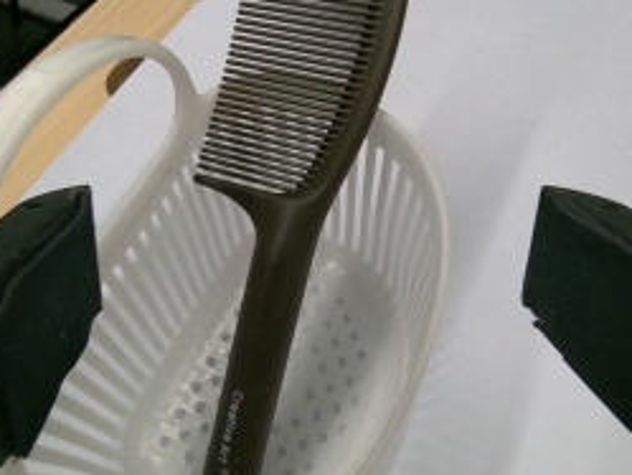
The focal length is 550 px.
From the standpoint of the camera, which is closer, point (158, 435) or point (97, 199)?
point (158, 435)

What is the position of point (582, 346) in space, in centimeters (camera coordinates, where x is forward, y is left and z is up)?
(9.1, -4.2, -1.7)

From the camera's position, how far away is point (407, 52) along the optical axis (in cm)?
31.4

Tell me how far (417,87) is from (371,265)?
0.401 ft

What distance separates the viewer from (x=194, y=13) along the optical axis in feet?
1.120

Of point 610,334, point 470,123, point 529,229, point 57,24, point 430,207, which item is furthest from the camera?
point 57,24

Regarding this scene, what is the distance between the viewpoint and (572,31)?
315 mm

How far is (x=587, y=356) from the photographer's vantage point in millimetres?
90

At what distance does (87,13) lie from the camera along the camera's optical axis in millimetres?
391

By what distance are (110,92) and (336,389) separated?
0.226 metres

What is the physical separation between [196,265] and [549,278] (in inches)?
5.36

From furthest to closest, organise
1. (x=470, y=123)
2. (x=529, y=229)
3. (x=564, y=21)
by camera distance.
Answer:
1. (x=564, y=21)
2. (x=470, y=123)
3. (x=529, y=229)

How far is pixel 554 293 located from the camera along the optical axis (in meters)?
0.097

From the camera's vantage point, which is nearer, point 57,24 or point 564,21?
point 564,21

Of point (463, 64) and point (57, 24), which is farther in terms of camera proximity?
point (57, 24)

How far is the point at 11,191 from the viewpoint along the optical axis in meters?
0.292

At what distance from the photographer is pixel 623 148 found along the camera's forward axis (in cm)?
27.2

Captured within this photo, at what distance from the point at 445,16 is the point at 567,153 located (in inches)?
4.51

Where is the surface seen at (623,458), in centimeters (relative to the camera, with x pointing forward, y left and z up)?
(20.3, -10.7, -7.7)

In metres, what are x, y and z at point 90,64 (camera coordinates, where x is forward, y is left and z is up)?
(0.121, 0.052, 0.039)

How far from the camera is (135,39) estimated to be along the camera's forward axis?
0.132 m

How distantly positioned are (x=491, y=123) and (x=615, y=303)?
21.7 cm

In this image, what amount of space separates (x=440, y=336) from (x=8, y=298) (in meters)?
0.186
